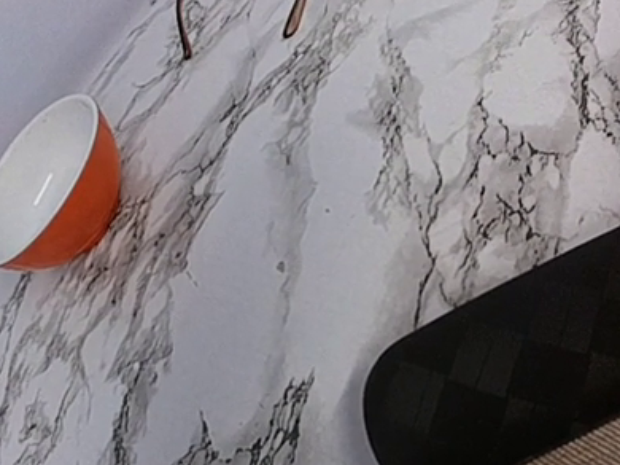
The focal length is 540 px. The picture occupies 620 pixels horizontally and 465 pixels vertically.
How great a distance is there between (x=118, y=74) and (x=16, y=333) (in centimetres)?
22.3

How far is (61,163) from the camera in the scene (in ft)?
1.118

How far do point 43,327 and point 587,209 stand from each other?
1.042 ft

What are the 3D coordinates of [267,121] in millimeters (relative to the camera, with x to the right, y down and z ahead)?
(-25, -63, 303)

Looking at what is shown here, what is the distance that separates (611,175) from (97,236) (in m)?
0.283

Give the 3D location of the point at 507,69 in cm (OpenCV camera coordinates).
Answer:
(9.5, -8.3, 24.7)

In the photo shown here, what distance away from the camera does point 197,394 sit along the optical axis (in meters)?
0.239

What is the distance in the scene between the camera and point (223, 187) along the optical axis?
29.4cm

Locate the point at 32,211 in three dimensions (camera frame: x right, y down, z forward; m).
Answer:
(-0.188, -0.019, 0.334)

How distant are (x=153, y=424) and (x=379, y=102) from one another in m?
0.196

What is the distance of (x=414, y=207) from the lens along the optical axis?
0.763ft

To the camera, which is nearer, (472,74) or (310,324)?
(310,324)

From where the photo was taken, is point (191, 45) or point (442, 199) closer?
point (442, 199)

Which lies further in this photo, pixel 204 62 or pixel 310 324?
pixel 204 62

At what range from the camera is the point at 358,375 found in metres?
0.207

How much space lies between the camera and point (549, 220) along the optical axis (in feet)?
0.658

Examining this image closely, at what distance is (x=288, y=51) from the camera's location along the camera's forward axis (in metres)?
0.329

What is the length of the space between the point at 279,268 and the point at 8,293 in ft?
0.781

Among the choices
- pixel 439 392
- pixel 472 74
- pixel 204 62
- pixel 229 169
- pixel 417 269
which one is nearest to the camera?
pixel 439 392

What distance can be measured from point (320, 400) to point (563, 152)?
147 mm

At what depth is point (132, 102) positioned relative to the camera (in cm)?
38.9

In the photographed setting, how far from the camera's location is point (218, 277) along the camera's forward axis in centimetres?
26.5

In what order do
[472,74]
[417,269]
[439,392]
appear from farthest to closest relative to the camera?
[472,74] > [417,269] > [439,392]
